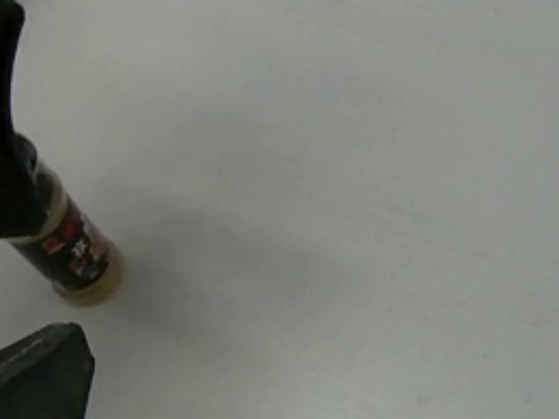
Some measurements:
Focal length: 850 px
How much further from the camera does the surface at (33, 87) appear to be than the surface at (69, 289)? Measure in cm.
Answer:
The gap is 11.0 cm.
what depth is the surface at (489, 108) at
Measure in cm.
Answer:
46.0 cm.
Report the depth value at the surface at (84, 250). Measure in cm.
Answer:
It's about 42.8 cm away.
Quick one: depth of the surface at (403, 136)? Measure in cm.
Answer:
About 46.4 cm.
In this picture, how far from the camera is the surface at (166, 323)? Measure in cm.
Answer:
43.7 cm, roughly.
